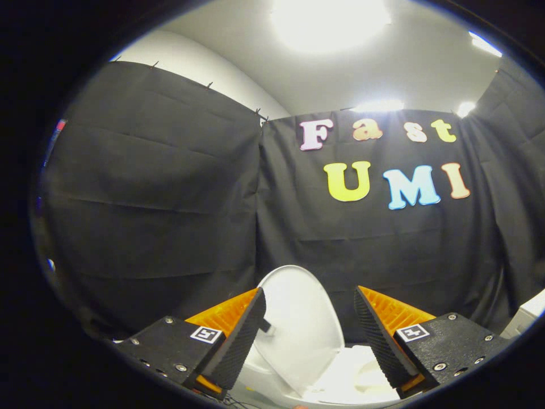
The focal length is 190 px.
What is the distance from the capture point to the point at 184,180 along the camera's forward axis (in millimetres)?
939

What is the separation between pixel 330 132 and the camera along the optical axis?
4.483 feet

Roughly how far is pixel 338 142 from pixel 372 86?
1828 millimetres

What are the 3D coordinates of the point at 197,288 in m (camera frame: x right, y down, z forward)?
(-0.416, 0.476, 0.819)

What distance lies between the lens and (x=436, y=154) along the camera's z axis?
0.912 m

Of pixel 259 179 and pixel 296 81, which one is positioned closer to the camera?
pixel 259 179

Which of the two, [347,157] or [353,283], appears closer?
[353,283]

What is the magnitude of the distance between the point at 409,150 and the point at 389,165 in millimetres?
231

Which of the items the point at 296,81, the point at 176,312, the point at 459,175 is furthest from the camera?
the point at 296,81

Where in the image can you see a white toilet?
[342, 375]

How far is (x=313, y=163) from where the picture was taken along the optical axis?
4.334 feet

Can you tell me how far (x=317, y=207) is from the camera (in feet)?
3.945

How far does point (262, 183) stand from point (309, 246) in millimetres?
624

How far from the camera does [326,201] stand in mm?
1195

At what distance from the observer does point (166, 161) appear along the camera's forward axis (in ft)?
2.780

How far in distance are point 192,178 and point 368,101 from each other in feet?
9.645

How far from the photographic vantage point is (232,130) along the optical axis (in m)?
1.295

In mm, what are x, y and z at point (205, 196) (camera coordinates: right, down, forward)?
(-392, -56, 1029)
